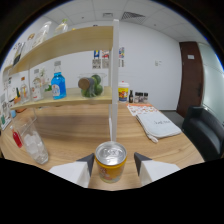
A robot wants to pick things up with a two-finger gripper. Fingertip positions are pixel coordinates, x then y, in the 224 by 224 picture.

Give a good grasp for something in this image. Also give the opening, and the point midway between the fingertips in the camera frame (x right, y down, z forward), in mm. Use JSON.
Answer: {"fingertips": [[88, 160], [131, 161]], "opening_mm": 82, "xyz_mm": [-4, 91, 144]}

